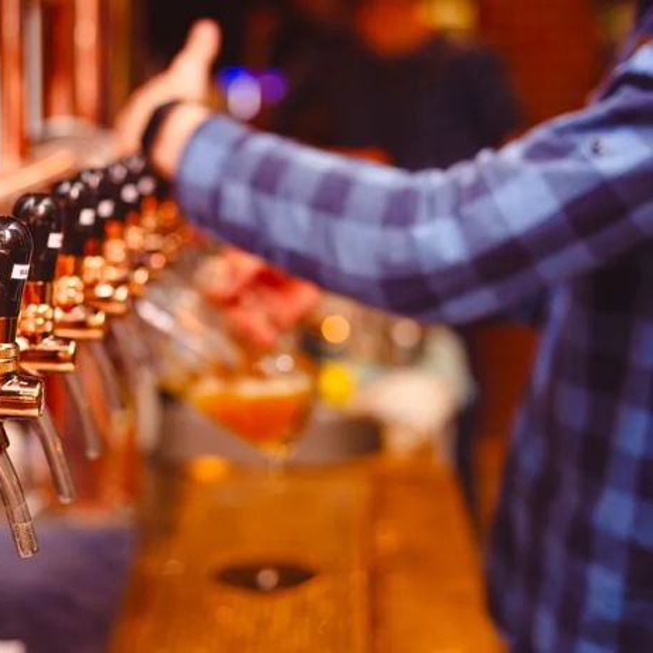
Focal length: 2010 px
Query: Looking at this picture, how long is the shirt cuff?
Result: 11 cm
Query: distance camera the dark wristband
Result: 205 cm
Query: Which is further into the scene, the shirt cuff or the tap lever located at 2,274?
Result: The shirt cuff
